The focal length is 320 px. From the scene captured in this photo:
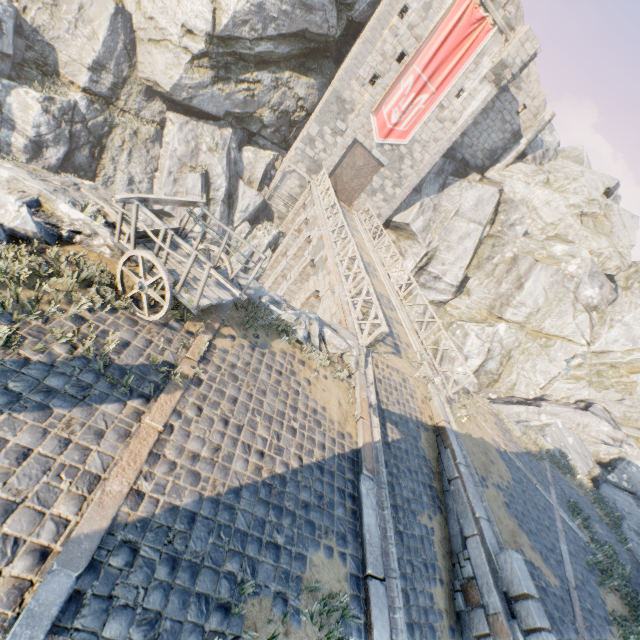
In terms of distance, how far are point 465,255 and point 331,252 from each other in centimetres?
1701

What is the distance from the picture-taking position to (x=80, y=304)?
5023 millimetres

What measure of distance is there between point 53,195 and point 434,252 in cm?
2620

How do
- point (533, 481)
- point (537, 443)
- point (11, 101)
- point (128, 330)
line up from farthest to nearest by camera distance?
1. point (11, 101)
2. point (537, 443)
3. point (533, 481)
4. point (128, 330)

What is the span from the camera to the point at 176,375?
5148 millimetres

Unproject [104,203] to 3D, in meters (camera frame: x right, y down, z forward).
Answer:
(-4.33, -2.34, 6.43)

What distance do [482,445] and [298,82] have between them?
23.6 meters

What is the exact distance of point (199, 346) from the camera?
19.7 ft

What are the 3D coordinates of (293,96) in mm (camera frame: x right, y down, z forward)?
(-1799, -15169, 21719)

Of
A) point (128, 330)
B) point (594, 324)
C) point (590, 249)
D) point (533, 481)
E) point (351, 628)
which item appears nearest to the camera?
point (351, 628)

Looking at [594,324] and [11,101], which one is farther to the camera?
[594,324]

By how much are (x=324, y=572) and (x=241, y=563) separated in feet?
4.39

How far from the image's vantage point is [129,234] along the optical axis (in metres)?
5.52

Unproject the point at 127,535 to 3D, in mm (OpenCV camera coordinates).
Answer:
(-2147, 2403, 3568)

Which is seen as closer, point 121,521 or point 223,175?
point 121,521

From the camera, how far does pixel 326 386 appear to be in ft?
25.4

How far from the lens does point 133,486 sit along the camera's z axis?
391cm

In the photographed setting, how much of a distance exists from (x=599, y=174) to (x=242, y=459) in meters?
38.8

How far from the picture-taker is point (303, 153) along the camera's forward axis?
22.8 metres

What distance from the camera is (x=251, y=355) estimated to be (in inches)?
269

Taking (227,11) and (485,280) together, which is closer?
(227,11)

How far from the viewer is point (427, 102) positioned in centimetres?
2147

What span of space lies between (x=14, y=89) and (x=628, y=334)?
39.3 meters
